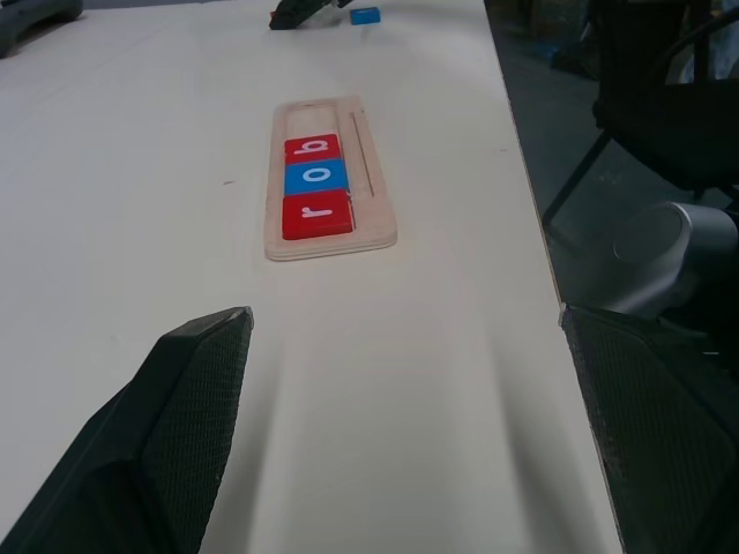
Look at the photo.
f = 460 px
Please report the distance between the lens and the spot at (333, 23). Roughly 45.8 centimeters from the viewpoint.
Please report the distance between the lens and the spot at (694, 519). Roughly 6.2 centimeters from the viewpoint.
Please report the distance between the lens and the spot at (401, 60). Roughly 37.5 centimeters from the viewpoint.
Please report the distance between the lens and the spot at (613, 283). Roughly 36.0 centimeters from the viewpoint.
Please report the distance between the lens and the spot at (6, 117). Roughly 34.2 centimeters from the viewpoint.
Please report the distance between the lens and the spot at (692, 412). Roughly 6.3 centimeters from the viewpoint.
